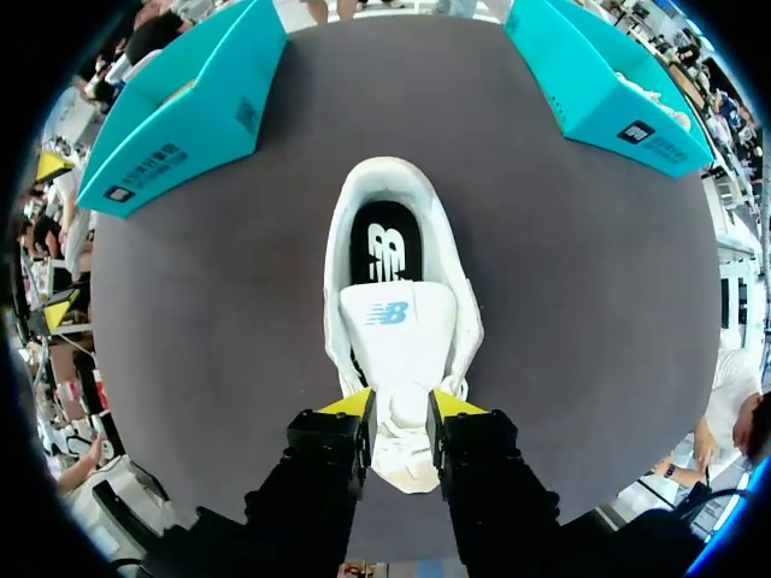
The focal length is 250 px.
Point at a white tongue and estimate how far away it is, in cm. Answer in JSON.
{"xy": [400, 322], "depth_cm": 15.1}
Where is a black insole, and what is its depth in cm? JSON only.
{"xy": [387, 247], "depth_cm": 17.1}
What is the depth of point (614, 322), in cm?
24.7
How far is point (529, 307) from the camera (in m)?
0.25
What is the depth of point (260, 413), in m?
0.24
